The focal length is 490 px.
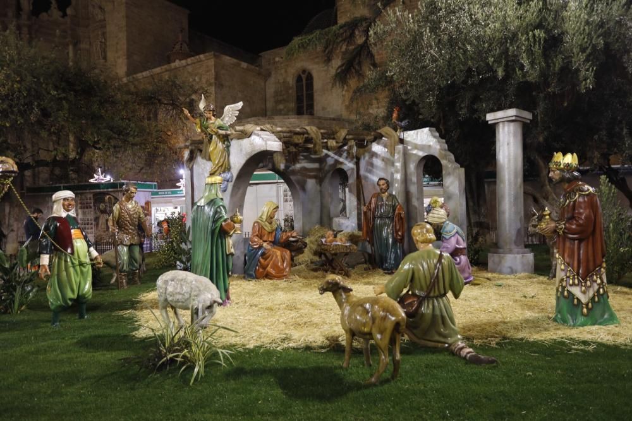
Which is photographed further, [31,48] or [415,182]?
[31,48]

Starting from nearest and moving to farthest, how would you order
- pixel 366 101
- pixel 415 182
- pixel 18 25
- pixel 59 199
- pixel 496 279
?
pixel 59 199, pixel 496 279, pixel 415 182, pixel 366 101, pixel 18 25

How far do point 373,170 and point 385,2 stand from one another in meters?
8.45

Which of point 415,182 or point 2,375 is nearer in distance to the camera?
point 2,375

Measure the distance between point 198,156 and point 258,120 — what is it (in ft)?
39.2

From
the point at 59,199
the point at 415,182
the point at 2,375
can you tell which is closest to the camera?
the point at 2,375

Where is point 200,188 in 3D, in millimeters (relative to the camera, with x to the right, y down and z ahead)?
(-2377, -456, 10031)

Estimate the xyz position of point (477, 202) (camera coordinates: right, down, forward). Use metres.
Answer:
(5.42, -0.25, 16.34)

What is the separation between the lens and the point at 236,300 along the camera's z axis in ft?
25.5

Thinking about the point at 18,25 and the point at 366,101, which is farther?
the point at 18,25

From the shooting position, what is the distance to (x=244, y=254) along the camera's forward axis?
10844mm

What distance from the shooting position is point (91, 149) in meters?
19.4

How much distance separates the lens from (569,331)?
17.8 feet

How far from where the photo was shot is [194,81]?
80.6ft

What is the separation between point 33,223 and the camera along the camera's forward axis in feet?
23.1

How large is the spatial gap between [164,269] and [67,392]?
30.0ft

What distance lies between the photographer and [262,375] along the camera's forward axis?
429 cm

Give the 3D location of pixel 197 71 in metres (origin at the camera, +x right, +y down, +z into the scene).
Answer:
(-5.98, -7.05, 24.56)

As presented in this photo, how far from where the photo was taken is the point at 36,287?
26.8 feet

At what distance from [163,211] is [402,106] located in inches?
428

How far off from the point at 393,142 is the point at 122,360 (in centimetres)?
824

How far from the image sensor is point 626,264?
8.59m

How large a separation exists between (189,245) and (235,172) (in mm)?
1759
